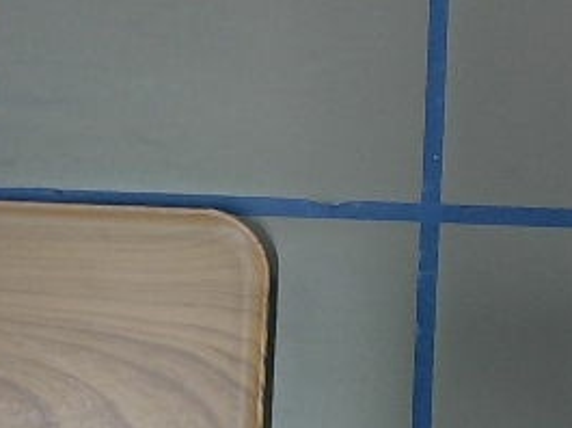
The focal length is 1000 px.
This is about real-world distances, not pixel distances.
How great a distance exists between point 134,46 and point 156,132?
0.05 metres

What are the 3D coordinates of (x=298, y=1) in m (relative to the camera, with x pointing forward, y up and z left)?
(0.524, 0.110, -0.007)

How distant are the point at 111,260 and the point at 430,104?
0.603 ft

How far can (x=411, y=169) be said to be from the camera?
0.52 metres

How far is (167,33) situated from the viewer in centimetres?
52.6

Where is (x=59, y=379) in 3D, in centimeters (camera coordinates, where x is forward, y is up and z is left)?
(51.9, -8.5, 11.7)

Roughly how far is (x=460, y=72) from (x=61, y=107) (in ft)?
0.68

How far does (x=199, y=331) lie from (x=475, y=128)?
0.582 feet

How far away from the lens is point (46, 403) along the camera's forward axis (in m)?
0.52

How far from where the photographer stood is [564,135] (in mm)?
516

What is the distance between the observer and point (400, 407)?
1.684 ft

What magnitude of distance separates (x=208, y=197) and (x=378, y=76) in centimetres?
10.9

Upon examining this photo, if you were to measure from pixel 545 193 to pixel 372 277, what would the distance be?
100 mm

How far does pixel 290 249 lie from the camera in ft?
1.70

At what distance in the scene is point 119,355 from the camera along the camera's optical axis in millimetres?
518

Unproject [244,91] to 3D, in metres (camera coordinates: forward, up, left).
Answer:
(0.523, 0.063, 0.021)

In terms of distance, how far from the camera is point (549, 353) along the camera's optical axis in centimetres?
51.2

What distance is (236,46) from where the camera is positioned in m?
0.52
